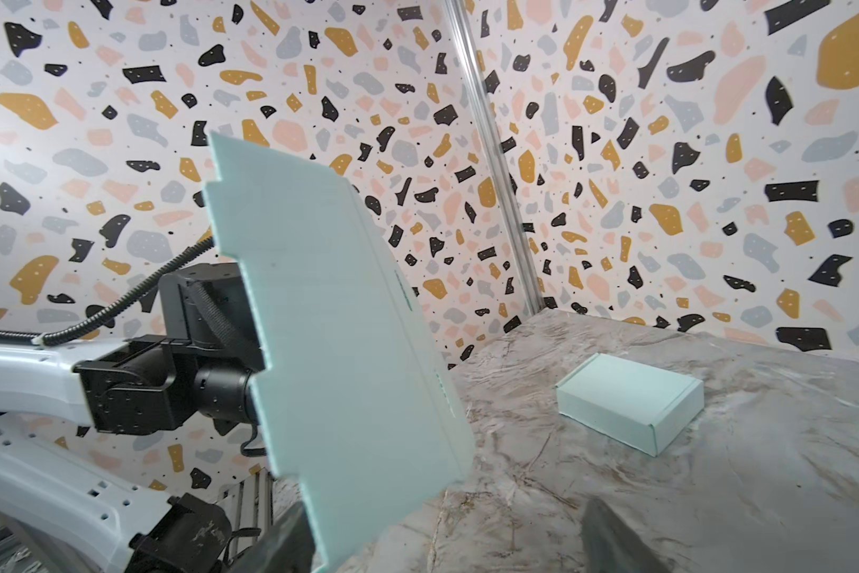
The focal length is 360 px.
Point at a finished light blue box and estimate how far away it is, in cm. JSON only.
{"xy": [638, 402], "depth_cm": 44.6}
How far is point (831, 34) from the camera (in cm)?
37.6
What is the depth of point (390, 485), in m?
0.08
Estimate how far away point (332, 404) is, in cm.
7.7
